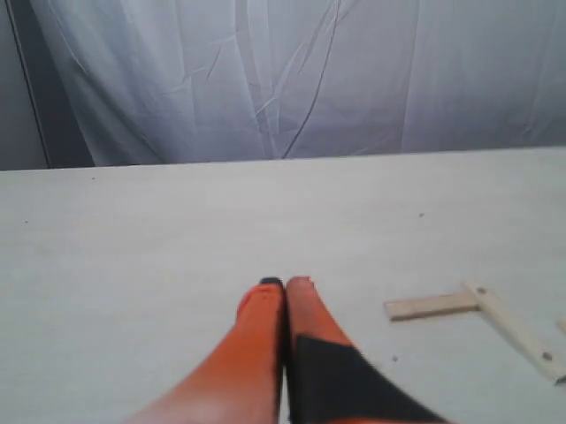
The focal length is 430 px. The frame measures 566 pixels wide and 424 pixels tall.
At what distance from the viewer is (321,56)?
759 mm

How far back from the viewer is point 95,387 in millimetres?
327

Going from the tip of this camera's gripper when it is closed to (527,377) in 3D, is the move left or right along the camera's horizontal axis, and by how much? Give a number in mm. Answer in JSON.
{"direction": "right", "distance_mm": 189}

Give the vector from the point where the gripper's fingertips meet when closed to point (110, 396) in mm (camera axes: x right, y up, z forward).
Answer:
(-126, -117, 201)

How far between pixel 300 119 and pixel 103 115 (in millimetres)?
403

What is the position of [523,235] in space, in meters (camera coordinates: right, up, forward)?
(0.287, -0.051, 0.521)

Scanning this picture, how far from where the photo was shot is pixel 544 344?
37.0cm

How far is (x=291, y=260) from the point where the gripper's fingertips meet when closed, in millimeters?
353

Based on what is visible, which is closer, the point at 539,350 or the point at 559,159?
the point at 539,350

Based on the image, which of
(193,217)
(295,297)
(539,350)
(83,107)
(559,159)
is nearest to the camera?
(295,297)

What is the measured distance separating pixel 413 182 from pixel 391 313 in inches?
11.44

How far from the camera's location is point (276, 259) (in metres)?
0.471

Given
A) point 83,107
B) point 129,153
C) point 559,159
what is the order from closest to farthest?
point 559,159 → point 83,107 → point 129,153

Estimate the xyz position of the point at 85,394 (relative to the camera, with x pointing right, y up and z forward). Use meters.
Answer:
(-0.143, -0.148, 0.322)

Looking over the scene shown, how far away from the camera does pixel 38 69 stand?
846 millimetres

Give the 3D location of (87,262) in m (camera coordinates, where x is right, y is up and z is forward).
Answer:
(-0.203, -0.074, 0.461)

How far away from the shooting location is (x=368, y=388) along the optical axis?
0.069 m

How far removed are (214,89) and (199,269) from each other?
1.379ft

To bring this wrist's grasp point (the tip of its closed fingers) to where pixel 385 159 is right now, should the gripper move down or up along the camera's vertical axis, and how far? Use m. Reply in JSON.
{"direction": "up", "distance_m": 0.086}

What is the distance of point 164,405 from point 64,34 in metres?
0.865

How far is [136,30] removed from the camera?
73.2cm

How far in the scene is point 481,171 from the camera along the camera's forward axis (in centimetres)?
67.8

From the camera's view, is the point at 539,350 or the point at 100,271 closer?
the point at 539,350

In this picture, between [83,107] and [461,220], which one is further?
[83,107]

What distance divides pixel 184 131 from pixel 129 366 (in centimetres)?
55.3

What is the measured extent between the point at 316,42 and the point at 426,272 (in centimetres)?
45.7

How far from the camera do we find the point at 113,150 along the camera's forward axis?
3.163ft
